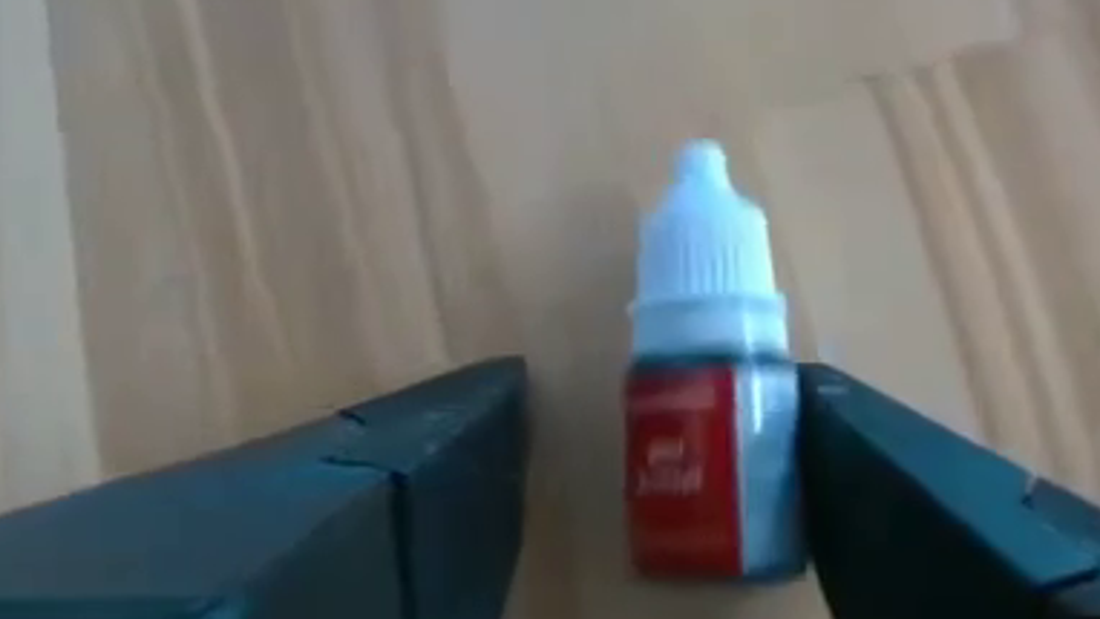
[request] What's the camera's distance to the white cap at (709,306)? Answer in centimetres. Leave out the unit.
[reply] 9.7
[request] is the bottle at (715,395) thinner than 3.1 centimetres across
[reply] yes
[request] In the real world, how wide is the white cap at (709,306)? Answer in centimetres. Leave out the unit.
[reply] 1.4
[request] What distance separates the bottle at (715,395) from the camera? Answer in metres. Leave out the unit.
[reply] 0.093
